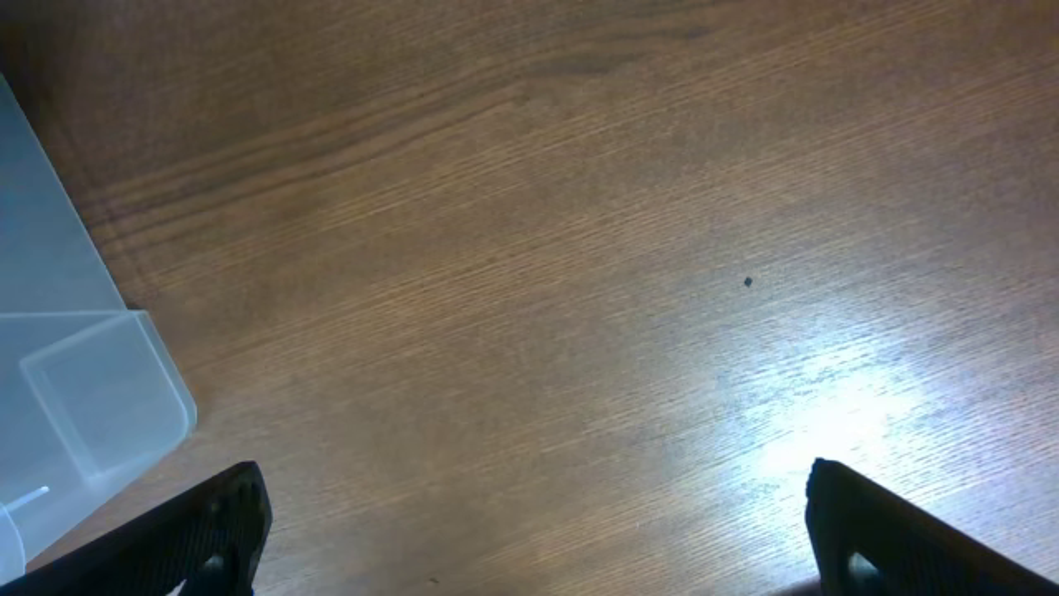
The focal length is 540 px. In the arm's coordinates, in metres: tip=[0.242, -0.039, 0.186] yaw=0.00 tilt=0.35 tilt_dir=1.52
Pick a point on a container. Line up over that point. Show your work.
Container: at (96, 406)
Spot straight below the gripper: (519, 333)
Error right in the picture ≈ -0.230 m
Error up in the picture ≈ -0.042 m
Picture right, in the arm's axes = (cos(yaw), sin(yaw)) = (cos(0.00), sin(0.00)) = (1.000, 0.000)
Picture up, in the arm's axes = (-sin(yaw), cos(yaw)) = (0.000, 1.000)
Move = error right × picture right + error up × picture up = -0.230 × (1.000, 0.000) + (-0.042) × (0.000, 1.000) = (-0.230, -0.042) m
Target = tip + move = (0.242, -0.039) + (-0.230, -0.042) = (0.012, -0.081) m
Length of the move = √((-0.230)² + (-0.042)²) = 0.234 m
Lined up to begin with (within 0.02 m)? 0.234 ≥ 0.02, so no
